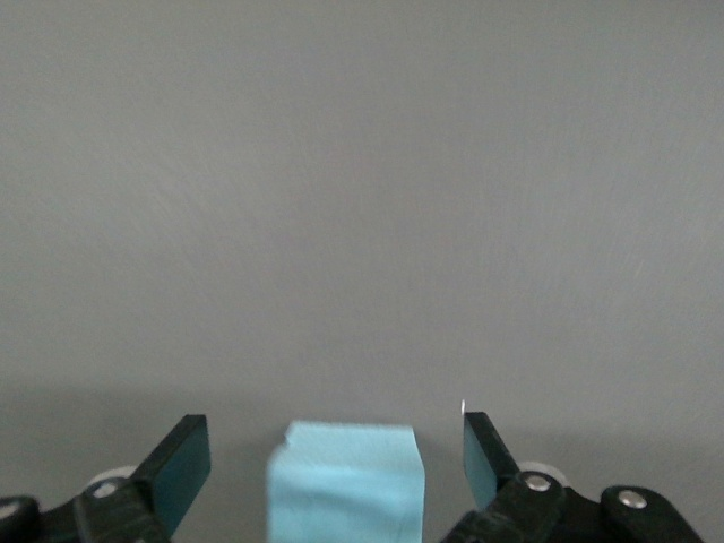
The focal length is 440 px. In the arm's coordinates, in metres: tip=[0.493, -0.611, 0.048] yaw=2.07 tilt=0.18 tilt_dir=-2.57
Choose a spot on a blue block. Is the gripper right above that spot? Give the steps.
Blue block: pixel (345, 481)
Where the gripper would land: (346, 413)
Gap right in the image ~ 0.001 m
Gap up in the image ~ -0.023 m
Image right, in the arm's axes = (cos(yaw), sin(yaw)) = (cos(2.07), sin(2.07)) = (-0.479, 0.878)
Image up, in the arm's axes = (-sin(yaw), cos(yaw)) = (-0.878, -0.479)
Move = gap right * image right + gap up * image up = 0.001 * (-0.479, 0.878) + (-0.023) * (-0.878, -0.479) = (0.020, 0.012) m
New position = tip + move = (0.493, -0.611) + (0.020, 0.012) = (0.513, -0.599) m
Distance to move = sqrt(0.020**2 + 0.012**2) = 0.023 m
Lined up (within 0.02 m)? 0.023 >= 0.02, so no
